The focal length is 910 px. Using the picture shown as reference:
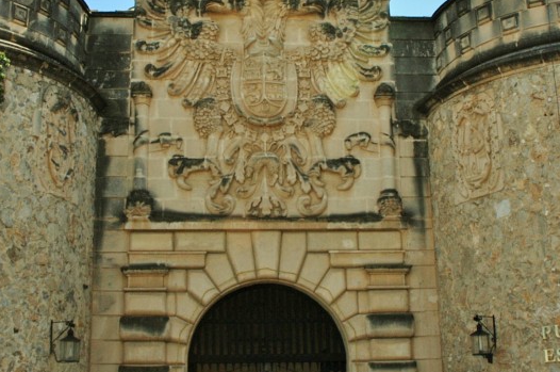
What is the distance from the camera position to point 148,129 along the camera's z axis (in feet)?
45.7

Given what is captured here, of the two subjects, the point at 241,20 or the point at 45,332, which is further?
the point at 241,20

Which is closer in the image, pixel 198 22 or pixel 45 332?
pixel 45 332

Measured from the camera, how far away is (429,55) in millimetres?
14679

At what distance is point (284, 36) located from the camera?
14376mm

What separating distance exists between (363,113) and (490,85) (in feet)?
6.94

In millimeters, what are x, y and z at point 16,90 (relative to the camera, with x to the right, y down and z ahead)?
(-3552, -1294, 12241)

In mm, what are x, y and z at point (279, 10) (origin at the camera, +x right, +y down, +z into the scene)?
(-8, -2806, 14416)

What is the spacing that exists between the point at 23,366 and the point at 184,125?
435 cm

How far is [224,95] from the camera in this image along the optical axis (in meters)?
14.0

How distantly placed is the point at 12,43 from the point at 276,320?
566 centimetres

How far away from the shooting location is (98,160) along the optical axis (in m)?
13.8

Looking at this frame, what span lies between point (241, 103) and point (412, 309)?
405cm

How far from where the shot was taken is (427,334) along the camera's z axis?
13.6 metres

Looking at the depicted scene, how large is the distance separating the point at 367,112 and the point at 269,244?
8.61 feet

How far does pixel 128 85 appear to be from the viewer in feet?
46.5

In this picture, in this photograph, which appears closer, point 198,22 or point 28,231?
point 28,231

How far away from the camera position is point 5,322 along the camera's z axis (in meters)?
11.5

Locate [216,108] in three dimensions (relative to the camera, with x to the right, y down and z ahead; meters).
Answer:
(-0.97, -1.20, 13.93)

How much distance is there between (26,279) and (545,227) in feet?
22.4

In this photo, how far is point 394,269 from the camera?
1362cm
